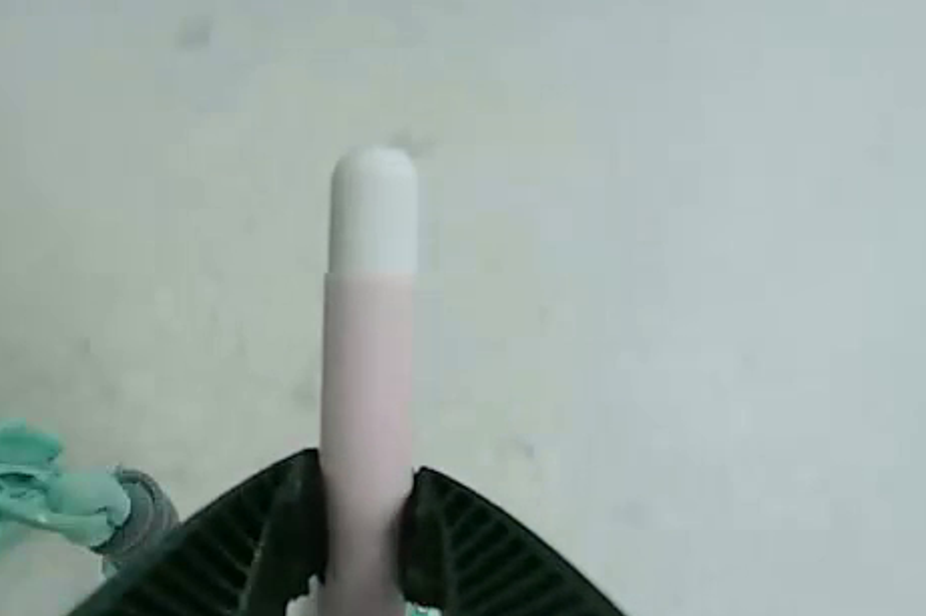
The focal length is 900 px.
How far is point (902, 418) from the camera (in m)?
0.358
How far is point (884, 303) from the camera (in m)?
0.370
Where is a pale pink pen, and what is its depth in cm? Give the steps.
Position in the image: (368, 332)
Edges: (327, 482), (411, 484)
Size in pixels = √((411 - 327)² + (484 - 482)²) = 84 px
True size ≈ 1.2 cm
Distance = focal length × true size / size in pixels = 900 × 1.2 / 84 = 12.9 cm
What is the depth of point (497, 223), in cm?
36.6
